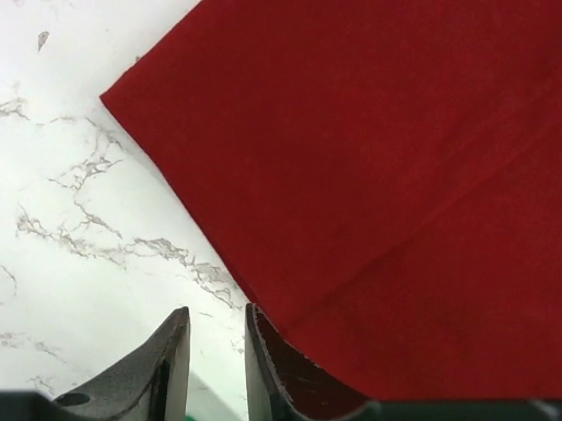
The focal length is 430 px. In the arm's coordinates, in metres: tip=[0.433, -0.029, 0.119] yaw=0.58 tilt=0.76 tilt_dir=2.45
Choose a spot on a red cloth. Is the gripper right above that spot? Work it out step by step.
Red cloth: at (361, 150)
Where the gripper would land: (265, 268)
Gap right in the image ~ 0.049 m
Gap up in the image ~ 0.064 m
Image right, in the arm's axes = (cos(yaw), sin(yaw)) = (cos(0.58), sin(0.58)) = (0.836, 0.548)
Image up, in the arm's axes = (-sin(yaw), cos(yaw)) = (-0.548, 0.836)
Move = gap right * image right + gap up * image up = 0.049 * (0.836, 0.548) + 0.064 * (-0.548, 0.836) = (0.006, 0.080) m
Target = tip + move = (0.433, -0.029) + (0.006, 0.080) = (0.439, 0.051) m
Distance to move = sqrt(0.006**2 + 0.080**2) = 0.080 m
Lined up (within 0.02 m)? 0.080 >= 0.02, so no
